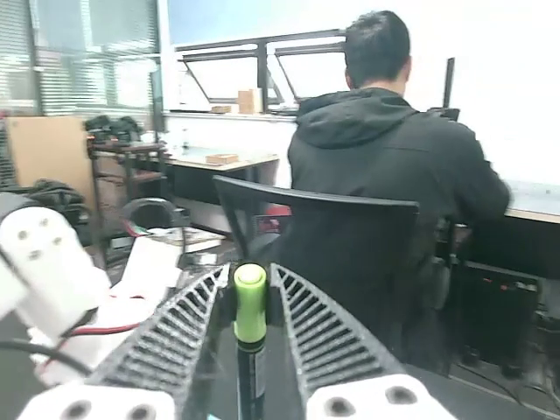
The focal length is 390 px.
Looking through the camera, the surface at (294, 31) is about 105.6 inches away.
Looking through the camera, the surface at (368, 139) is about 35.1 inches away.
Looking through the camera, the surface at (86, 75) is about 130.5 inches away.
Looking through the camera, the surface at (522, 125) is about 77.4 inches away.
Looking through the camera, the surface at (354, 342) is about 3.8 inches away.
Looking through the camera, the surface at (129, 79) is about 141.0 inches away.
